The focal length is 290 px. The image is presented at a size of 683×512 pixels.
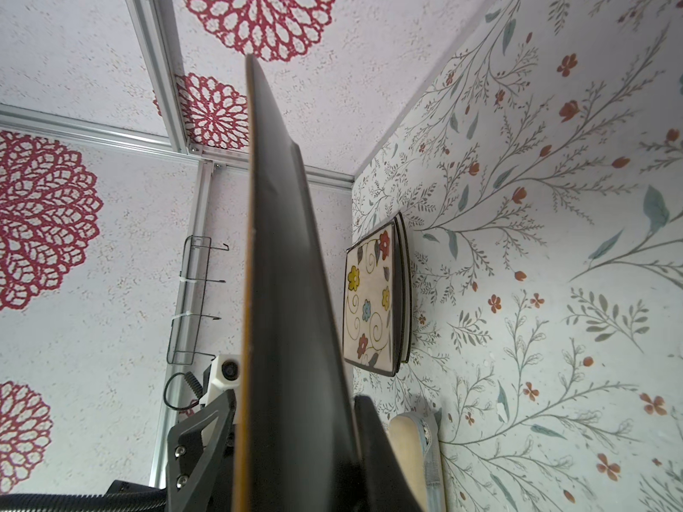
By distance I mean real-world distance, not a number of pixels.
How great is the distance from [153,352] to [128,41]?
515 millimetres

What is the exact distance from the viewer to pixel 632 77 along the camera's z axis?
0.688 feet

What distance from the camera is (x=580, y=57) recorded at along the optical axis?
244 mm

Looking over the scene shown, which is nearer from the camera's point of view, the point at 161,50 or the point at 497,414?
the point at 497,414

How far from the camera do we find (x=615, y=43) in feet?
0.728

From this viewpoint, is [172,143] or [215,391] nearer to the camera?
[215,391]

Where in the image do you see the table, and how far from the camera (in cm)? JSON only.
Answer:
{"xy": [591, 265], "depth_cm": 22.5}

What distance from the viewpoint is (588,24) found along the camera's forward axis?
0.789ft

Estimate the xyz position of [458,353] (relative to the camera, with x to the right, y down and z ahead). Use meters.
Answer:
(0.138, 0.109, 0.347)

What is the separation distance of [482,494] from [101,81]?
2.628ft

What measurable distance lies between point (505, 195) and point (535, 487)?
9.79 inches

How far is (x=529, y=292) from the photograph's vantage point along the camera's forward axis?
271 mm

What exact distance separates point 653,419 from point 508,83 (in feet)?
0.979

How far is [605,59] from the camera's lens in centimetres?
22.6

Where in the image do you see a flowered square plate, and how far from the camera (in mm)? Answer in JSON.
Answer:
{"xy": [369, 301], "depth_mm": 506}

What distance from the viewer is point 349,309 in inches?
23.03

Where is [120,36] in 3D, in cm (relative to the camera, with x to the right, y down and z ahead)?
(-33.8, -31.4, 41.9)

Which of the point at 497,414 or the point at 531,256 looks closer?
the point at 531,256

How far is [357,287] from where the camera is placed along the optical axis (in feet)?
1.853
